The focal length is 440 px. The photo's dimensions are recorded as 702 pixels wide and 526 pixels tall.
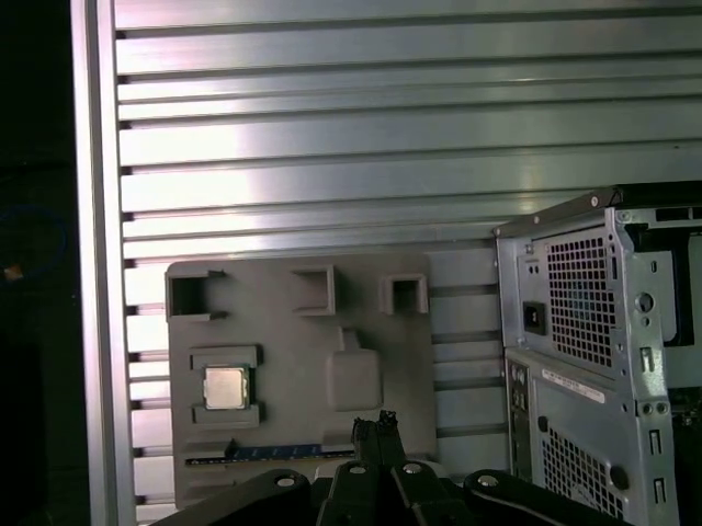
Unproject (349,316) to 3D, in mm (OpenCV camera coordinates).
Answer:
(-2, 40, 364)

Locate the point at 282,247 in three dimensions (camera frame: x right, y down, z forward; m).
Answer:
(-0.059, -0.018, 0.372)

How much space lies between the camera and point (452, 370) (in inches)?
14.60

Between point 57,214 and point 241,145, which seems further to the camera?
point 57,214

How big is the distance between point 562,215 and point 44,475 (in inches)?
58.26

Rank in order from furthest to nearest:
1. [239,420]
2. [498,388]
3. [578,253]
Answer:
[498,388]
[239,420]
[578,253]

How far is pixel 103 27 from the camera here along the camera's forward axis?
37.4 cm

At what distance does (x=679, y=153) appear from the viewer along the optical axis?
38.2cm

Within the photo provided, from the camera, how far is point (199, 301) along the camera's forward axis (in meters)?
0.36

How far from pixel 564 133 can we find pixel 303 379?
313 mm

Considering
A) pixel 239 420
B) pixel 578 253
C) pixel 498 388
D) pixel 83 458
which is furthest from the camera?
pixel 83 458

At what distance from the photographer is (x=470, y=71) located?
0.38m

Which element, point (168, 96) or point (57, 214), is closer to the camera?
point (168, 96)

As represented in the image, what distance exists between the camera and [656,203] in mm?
206

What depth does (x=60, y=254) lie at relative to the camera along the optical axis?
121.3cm

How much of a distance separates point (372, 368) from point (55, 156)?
1361 millimetres

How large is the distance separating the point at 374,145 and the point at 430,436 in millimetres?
253

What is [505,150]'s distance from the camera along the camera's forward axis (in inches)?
14.93

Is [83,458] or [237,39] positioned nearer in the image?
[237,39]

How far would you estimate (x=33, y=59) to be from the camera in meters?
1.23

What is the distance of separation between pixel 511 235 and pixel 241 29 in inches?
11.45

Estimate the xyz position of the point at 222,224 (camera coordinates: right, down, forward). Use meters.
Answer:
(-0.111, -0.038, 0.372)

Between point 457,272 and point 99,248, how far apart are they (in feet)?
1.01
